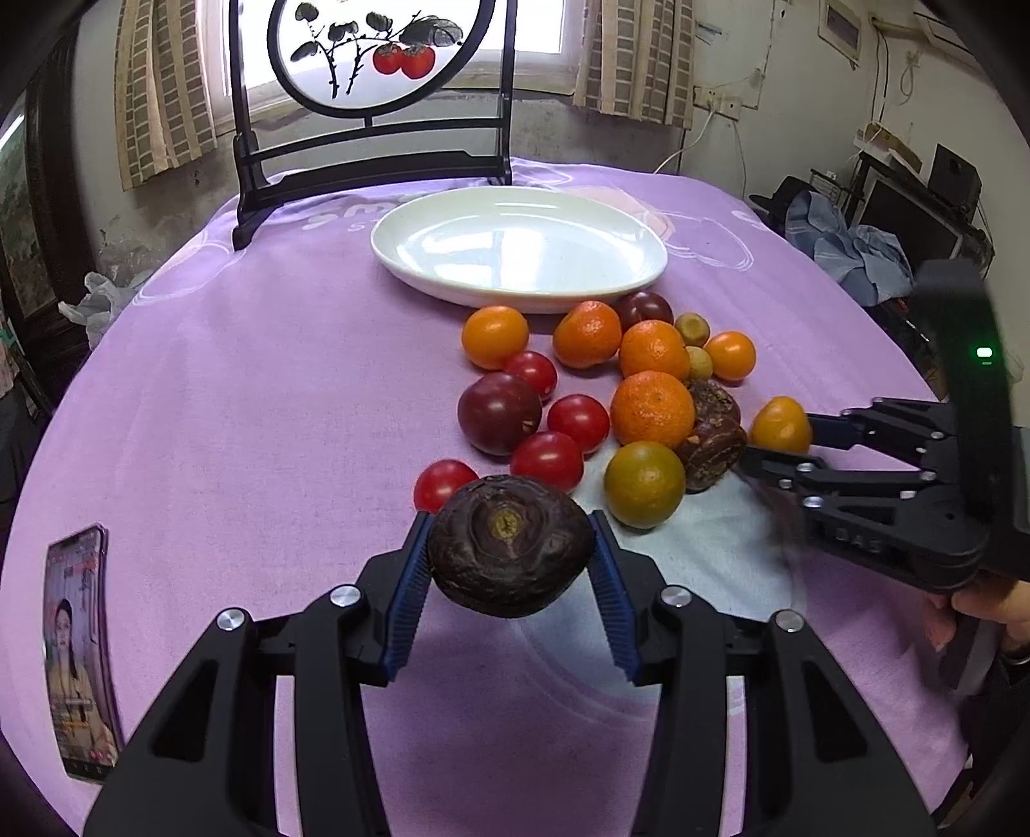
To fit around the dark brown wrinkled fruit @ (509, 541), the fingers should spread 40 millimetres.
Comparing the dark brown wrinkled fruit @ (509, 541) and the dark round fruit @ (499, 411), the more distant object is the dark round fruit.
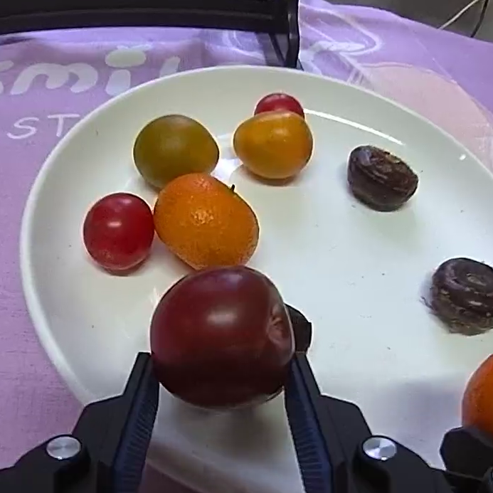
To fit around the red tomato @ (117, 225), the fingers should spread 29 millimetres.
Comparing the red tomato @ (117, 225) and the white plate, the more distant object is the white plate.
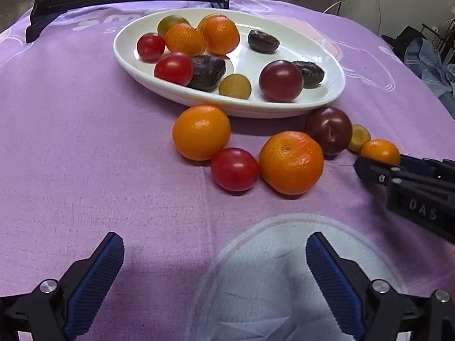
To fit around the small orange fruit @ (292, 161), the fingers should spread 42 millimetres.
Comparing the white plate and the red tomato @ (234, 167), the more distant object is the white plate.
